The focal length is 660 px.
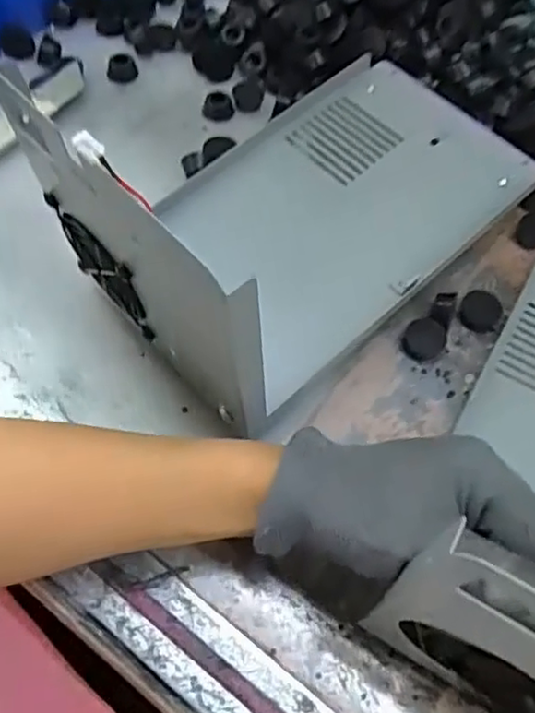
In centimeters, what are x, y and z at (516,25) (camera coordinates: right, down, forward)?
(20.0, -26.7, 52.3)

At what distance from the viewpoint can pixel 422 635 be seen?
0.27 meters

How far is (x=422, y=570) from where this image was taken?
25.2cm

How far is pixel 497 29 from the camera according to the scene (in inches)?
19.98

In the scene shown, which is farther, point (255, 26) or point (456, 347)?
point (255, 26)

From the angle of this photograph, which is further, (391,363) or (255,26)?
(255,26)

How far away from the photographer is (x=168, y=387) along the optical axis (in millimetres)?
390

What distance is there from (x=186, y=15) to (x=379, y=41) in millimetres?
164

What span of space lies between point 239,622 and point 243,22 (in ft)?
1.43

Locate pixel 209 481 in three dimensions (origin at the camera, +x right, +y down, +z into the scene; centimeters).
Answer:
(-2.4, 5.3, 28.1)

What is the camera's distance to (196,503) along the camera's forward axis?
28.0 centimetres

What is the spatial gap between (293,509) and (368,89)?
33.1 cm

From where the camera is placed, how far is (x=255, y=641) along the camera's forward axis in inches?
12.88

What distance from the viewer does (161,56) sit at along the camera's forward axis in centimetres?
53.7

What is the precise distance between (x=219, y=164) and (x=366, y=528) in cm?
27.3

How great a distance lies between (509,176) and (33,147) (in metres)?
0.30

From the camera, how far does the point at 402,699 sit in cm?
32.0

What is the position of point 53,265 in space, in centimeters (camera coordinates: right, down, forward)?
(-13.8, -5.9, 42.7)

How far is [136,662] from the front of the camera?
320 mm

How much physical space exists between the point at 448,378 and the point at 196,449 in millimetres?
180
